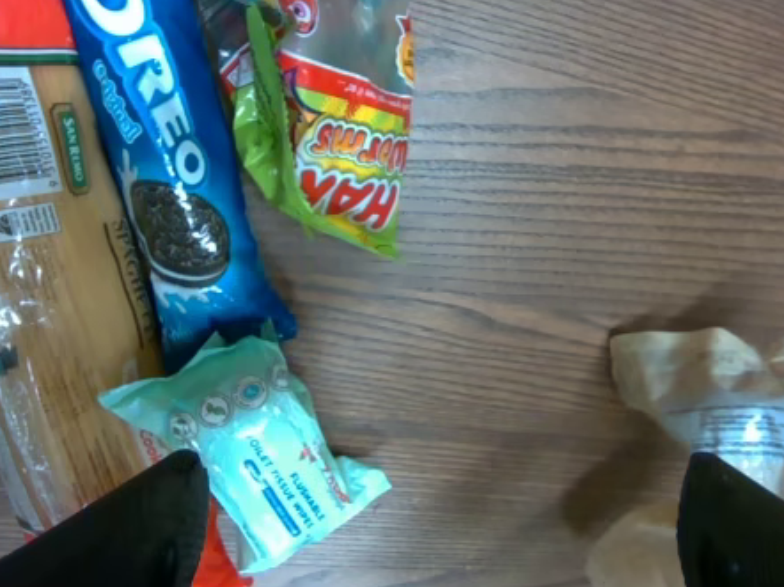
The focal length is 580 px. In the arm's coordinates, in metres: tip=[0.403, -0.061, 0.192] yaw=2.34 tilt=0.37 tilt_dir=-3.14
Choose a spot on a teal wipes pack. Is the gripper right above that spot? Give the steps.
Teal wipes pack: pixel (227, 410)
Where the gripper would land: (329, 272)
Error right in the picture: about -0.047 m
Error up in the picture: about -0.048 m
Picture right, in the arm's axes = (cos(yaw), sin(yaw)) = (cos(2.34), sin(2.34)) = (-0.696, 0.718)
Picture up, in the arm's axes = (-sin(yaw), cos(yaw)) = (-0.718, -0.696)
Move = error right * picture right + error up * picture up = -0.047 * (-0.696, 0.718) + (-0.048) * (-0.718, -0.696) = (0.067, 0.000) m
New position = tip + move = (0.403, -0.061) + (0.067, 0.000) = (0.470, -0.061) m
Length of the move = sqrt(0.067^2 + 0.000^2) = 0.067 m
Lined up (within 0.02 m)? 0.067 >= 0.02, so no
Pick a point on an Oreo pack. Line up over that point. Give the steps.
Oreo pack: pixel (148, 73)
Where the gripper would land: (329, 272)
Error right in the picture: about -0.069 m
Error up in the picture: about 0.085 m
Picture right, in the arm's axes = (cos(yaw), sin(yaw)) = (cos(2.34), sin(2.34)) = (-0.696, 0.718)
Picture up, in the arm's axes = (-sin(yaw), cos(yaw)) = (-0.718, -0.696)
Move = error right * picture right + error up * picture up = -0.069 * (-0.696, 0.718) + 0.085 * (-0.718, -0.696) = (-0.013, -0.109) m
New position = tip + move = (0.403, -0.061) + (-0.013, -0.109) = (0.390, -0.170) m
Length of the move = sqrt((-0.013)^2 + (-0.109)^2) = 0.110 m
Lined up already (within 0.02 m)? 0.110 >= 0.02, so no
